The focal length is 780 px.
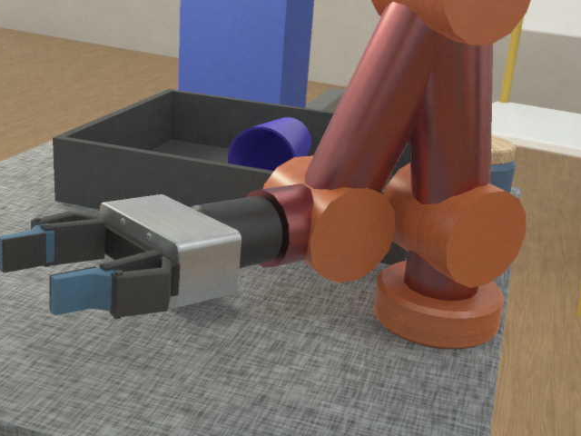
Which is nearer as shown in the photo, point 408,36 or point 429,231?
point 408,36

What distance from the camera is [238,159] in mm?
955

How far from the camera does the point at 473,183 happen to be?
23.91 inches

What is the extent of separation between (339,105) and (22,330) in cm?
30.9

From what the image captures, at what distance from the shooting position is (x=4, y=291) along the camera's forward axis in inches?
26.61

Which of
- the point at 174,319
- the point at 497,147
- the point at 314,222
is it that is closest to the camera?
the point at 314,222

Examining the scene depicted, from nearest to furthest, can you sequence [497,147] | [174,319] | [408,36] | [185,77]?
[408,36] < [174,319] < [497,147] < [185,77]

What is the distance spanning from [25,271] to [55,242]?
197 mm

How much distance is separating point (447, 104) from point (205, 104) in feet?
1.923

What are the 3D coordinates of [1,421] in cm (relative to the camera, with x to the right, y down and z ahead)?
(-19.0, 13.4, 50.9)

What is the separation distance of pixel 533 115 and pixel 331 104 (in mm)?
823

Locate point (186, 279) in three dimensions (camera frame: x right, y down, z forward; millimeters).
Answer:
(-68, 40, 511)

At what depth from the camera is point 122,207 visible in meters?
0.560

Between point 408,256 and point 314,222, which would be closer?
point 314,222

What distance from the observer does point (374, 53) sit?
0.579 meters

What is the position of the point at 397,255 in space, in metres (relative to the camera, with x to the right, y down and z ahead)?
(0.107, 0.038, 0.785)

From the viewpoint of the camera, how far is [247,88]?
224.4 cm

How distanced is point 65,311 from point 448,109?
0.308m

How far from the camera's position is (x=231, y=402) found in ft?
1.800

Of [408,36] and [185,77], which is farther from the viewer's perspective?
[185,77]

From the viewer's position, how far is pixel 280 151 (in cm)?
102.9

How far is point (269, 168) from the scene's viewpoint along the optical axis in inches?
39.42

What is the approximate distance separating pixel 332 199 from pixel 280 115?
0.493 m
